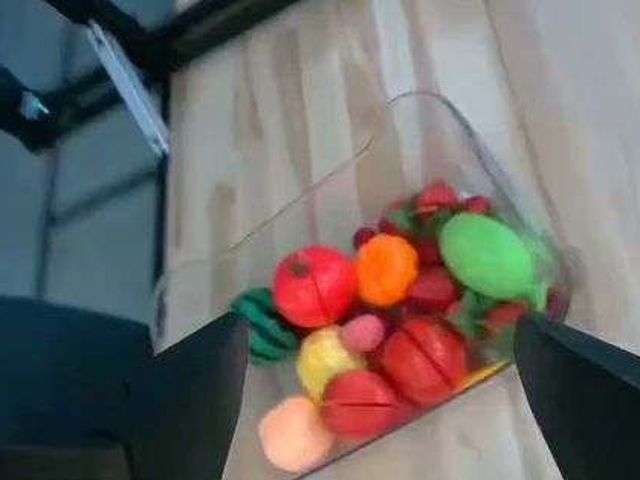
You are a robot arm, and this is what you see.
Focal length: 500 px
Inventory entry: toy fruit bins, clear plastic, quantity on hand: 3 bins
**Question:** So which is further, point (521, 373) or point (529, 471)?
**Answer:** I think point (529, 471).

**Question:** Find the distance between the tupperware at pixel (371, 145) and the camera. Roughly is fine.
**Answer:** I'd say 17 in.

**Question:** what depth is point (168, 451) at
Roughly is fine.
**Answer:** About 3 in.

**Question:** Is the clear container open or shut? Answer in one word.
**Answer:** Open

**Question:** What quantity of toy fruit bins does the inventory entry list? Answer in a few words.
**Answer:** 3 bins

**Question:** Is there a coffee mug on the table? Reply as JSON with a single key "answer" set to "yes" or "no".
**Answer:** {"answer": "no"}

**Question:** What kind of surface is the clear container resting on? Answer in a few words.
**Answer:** A light wood-grain tabletop

